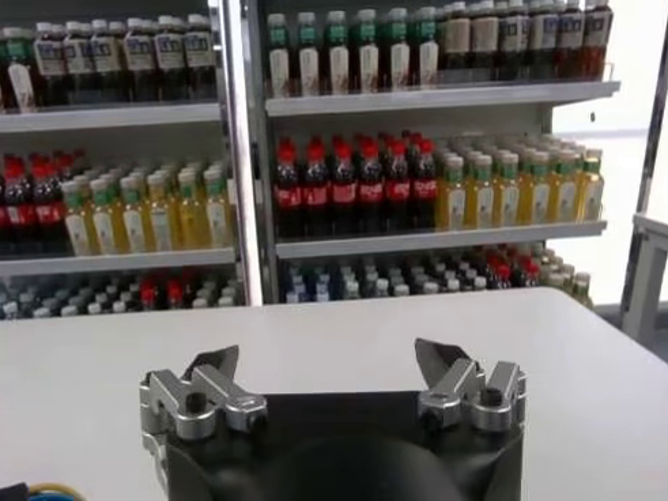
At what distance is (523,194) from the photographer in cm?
120.0

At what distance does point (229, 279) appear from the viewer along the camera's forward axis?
54.43 inches

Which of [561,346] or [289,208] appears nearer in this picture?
[561,346]

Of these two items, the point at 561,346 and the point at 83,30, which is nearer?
the point at 561,346

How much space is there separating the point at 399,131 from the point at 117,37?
840mm

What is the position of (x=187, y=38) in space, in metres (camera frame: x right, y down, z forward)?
(-0.353, -0.507, 1.071)

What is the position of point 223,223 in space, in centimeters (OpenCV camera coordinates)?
(-28.6, -6.8, 115.8)

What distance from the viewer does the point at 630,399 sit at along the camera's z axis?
42.7 cm

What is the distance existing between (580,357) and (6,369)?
2.138 ft

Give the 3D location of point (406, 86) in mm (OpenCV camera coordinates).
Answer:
(180, -412, 1144)

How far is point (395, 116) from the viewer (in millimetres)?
1439

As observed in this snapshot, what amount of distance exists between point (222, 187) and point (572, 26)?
3.131 ft

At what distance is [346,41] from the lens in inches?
43.92

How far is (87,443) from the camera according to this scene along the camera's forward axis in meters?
0.39

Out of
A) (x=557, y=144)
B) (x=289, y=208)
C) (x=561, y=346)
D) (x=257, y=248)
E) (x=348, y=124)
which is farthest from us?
(x=348, y=124)

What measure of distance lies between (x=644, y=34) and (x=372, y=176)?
3.779 feet

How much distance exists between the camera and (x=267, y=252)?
1146mm

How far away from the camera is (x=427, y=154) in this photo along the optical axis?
116.4 centimetres

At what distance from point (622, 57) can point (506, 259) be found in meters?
0.87

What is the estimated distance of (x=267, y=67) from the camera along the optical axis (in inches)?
43.71

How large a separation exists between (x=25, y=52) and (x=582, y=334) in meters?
1.30

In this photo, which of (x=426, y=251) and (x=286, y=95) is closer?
(x=286, y=95)

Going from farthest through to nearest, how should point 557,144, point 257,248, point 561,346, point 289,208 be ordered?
point 557,144
point 289,208
point 257,248
point 561,346
